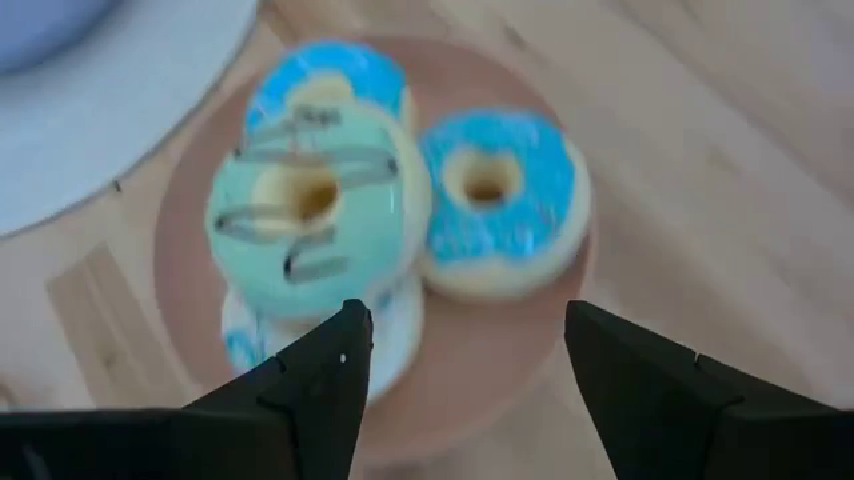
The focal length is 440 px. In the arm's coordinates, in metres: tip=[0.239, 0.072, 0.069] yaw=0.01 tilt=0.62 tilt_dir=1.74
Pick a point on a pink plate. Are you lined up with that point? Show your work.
Pink plate: pixel (487, 346)
Spot straight below the gripper: (473, 332)
Error right in the image ~ 0.006 m
Error up in the image ~ -0.005 m
Image right, in the arm's axes = (cos(yaw), sin(yaw)) = (cos(0.01), sin(0.01)) = (1.000, 0.010)
Image up, in the arm's axes = (-sin(yaw), cos(yaw)) = (-0.010, 1.000)
Move = error right * image right + error up * image up = 0.006 * (1.000, 0.010) + (-0.005) * (-0.010, 1.000) = (0.006, -0.005) m
Goal = tip + move = (0.239, 0.072) + (0.006, -0.005) = (0.245, 0.067) m
Distance to move = sqrt(0.006**2 + (-0.005)**2) = 0.008 m
Lined up (within 0.02 m)? 0.008 < 0.02, so yes
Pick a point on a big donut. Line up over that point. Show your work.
Big donut: pixel (505, 164)
Spot straight below the gripper: (473, 332)
Error right in the image ~ 0.014 m
Error up in the image ~ 0.063 m
Image right, in the arm's axes = (cos(yaw), sin(yaw)) = (cos(0.01), sin(0.01)) = (1.000, 0.010)
Image up, in the arm's axes = (-sin(yaw), cos(yaw)) = (-0.010, 1.000)
Move = error right * image right + error up * image up = 0.014 * (1.000, 0.010) + 0.063 * (-0.010, 1.000) = (0.013, 0.063) m
Goal = tip + move = (0.239, 0.072) + (0.013, 0.063) = (0.252, 0.135) m
Distance to move = sqrt(0.013**2 + 0.063**2) = 0.064 m
Lined up before moving (within 0.02 m)? 0.064 >= 0.02, so no
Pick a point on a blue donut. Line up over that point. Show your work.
Blue donut: pixel (375, 75)
Spot straight below the gripper: (473, 332)
Error right in the image ~ -0.041 m
Error up in the image ~ 0.111 m
Image right, in the arm's axes = (cos(yaw), sin(yaw)) = (cos(0.01), sin(0.01)) = (1.000, 0.010)
Image up, in the arm's axes = (-sin(yaw), cos(yaw)) = (-0.010, 1.000)
Move = error right * image right + error up * image up = -0.041 * (1.000, 0.010) + 0.111 * (-0.010, 1.000) = (-0.042, 0.111) m
Goal = tip + move = (0.239, 0.072) + (-0.042, 0.111) = (0.197, 0.183) m
Distance to move = sqrt((-0.042)**2 + 0.111**2) = 0.119 m
Lined up before moving (within 0.02 m)? 0.119 >= 0.02, so no
